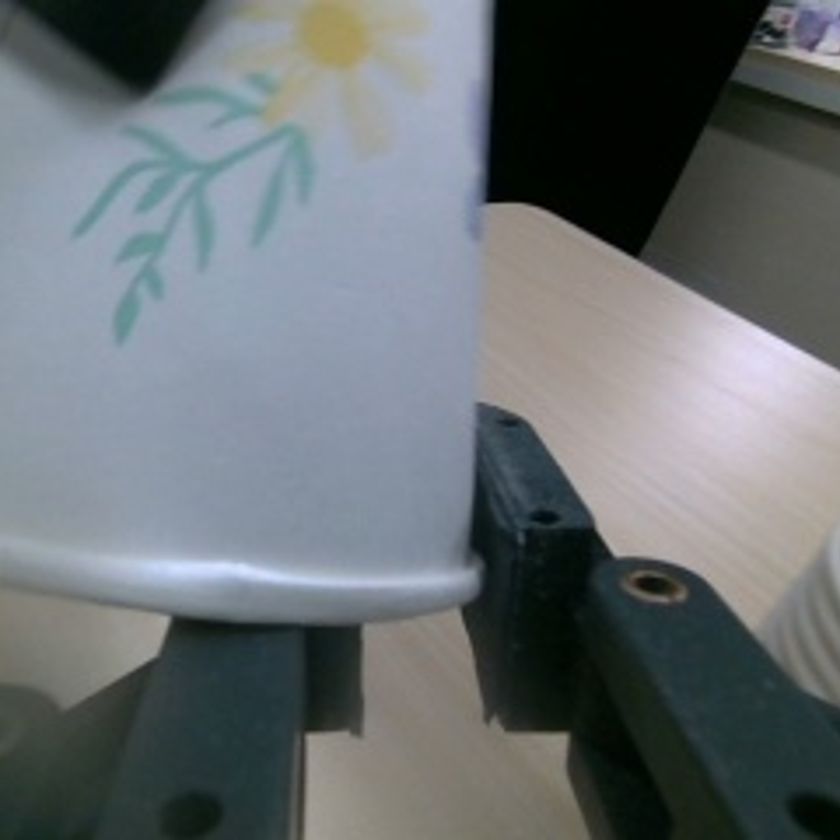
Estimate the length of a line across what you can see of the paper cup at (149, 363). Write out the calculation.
Physical span: about 4.7 cm
Edges: (145, 608), (155, 94)
Span in pixels = sqrt((155 - 145)^2 + (608 - 94)^2) = 514 px
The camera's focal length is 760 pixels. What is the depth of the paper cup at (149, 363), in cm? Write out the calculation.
Depth = focal length * physical span / span in pixels = 760 * 4.7 / 514 = 6.9 cm
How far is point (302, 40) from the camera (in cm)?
7.1
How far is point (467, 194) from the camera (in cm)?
8.1
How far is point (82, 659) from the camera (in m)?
0.213
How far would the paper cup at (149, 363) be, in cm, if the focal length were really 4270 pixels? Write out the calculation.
Depth = focal length * physical span / span in pixels = 4270 * 4.7 / 514 = 39.0 cm
